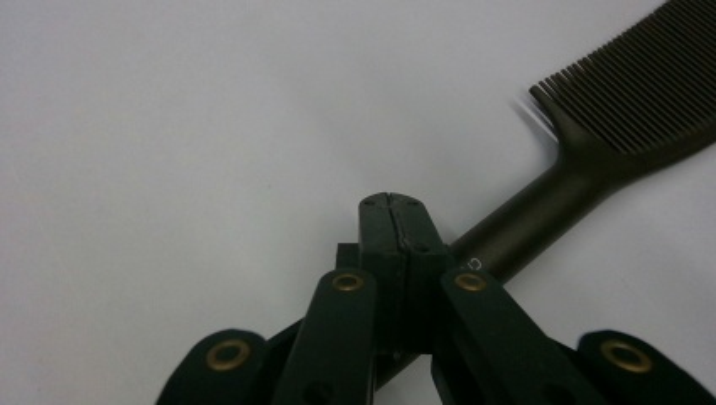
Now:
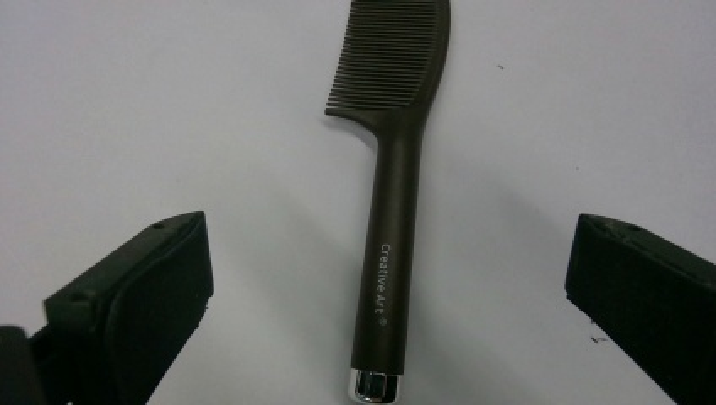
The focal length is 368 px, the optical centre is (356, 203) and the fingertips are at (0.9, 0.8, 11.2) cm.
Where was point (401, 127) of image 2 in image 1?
[596, 169]
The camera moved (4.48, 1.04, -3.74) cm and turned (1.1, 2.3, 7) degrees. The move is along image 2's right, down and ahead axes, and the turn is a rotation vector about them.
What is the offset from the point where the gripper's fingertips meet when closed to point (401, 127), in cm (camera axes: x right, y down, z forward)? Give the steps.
In image 1: (596, 169)
Lens distortion: small
Corrected for the turn = (596, 169) rotated by (-1.1, -2.3, -7) degrees = (570, 150)
Shift in x = 570 − 401 = 169 px
Pixels from centre = 570 − 356 = 214 px
Depth = (focal length × move right − pixels from centre × move ahead) / shift = (368 × 4.48 − 214 × (-3.74)) / 169 = (1648.64 − (-800.36)) / 169 = 2449 / 169 = 14.5 cm
Right of the camera = (x − centre x) × depth / focal length = (401 − 356) × 14.5 / 368 = 1.8 cm
Down from the camera = (y − centre y) × depth / focal length = (127 − 203) × 14.5 / 368 = -3.0 cm
Offset = (right, down, depth) − fingertips = (1.8, -3.0, 14.5) − (0.9, 0.8, 11.2) = (0.9, -3.8, 3.3) cm
Between the fingers? no
